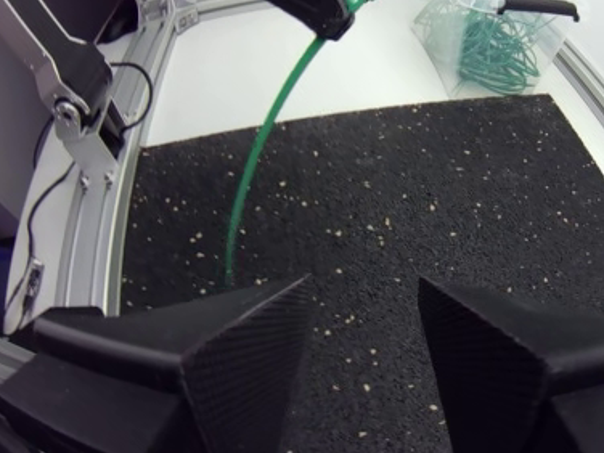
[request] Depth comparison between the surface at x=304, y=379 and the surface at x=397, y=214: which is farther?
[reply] The surface at x=397, y=214 is the farther one.
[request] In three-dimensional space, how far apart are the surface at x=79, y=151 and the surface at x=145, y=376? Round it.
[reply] About 42 cm apart.
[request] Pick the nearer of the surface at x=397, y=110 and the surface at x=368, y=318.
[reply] The surface at x=368, y=318 is nearer.
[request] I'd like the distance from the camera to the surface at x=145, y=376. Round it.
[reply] I'd say 5 cm.
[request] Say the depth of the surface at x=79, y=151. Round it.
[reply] Looks like 38 cm.
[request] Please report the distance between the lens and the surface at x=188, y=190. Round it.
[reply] I'd say 41 cm.
